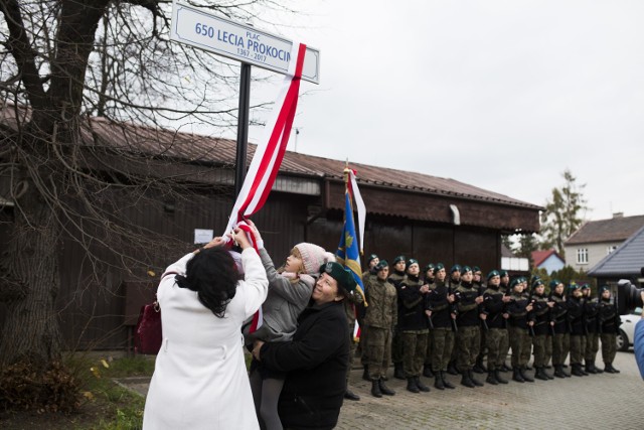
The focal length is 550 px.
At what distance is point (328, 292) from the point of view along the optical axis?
3314 millimetres

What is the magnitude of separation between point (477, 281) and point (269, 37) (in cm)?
850

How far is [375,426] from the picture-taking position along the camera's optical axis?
6664 millimetres

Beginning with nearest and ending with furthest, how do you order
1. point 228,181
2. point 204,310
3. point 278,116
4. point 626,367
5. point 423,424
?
point 204,310 < point 278,116 < point 423,424 < point 228,181 < point 626,367

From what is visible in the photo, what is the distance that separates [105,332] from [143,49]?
501 centimetres

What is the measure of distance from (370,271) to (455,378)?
3032 millimetres

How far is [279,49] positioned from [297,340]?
1.87 metres

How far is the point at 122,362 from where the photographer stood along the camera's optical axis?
882 cm

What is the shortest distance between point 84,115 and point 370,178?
7654 mm

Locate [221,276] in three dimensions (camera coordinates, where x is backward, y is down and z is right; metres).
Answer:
(-2.64, 0.29, -0.48)

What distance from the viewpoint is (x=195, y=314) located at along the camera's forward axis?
2.68m

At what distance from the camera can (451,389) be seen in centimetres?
948

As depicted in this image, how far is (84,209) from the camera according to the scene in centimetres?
659

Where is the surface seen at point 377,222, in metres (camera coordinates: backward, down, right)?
(-12.45, 0.16, 1.26)

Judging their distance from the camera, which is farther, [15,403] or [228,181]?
[228,181]

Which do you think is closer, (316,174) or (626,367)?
(316,174)

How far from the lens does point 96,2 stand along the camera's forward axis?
253 inches

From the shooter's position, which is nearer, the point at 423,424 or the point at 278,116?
the point at 278,116

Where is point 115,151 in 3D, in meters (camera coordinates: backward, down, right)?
(-5.88, -0.68, -2.20)

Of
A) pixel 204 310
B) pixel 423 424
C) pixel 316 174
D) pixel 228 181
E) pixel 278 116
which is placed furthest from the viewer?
pixel 316 174

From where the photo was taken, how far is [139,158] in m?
6.02

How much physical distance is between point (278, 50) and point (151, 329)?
194 centimetres

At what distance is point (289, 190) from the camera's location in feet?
34.6
